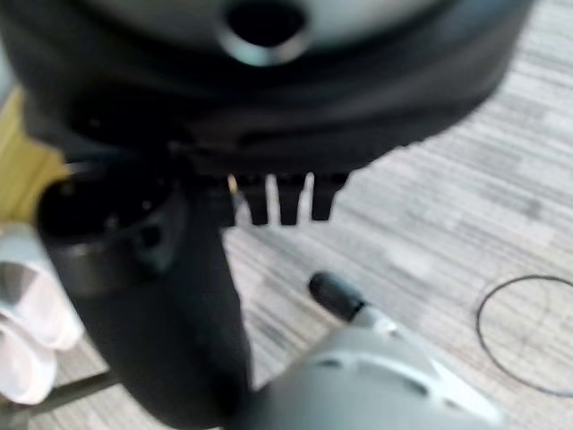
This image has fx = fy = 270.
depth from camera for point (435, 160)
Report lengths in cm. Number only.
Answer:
51.4
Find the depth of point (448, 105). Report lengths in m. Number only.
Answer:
0.059
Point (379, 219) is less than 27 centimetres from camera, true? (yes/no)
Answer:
no
